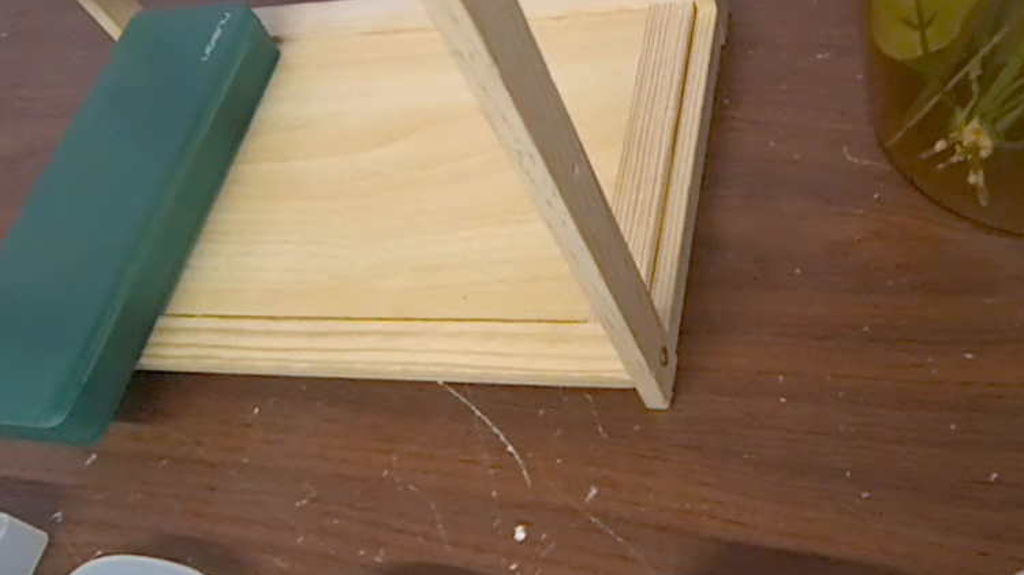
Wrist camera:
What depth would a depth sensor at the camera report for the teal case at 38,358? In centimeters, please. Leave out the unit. 37.0
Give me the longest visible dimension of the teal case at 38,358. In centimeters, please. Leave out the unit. 20.8
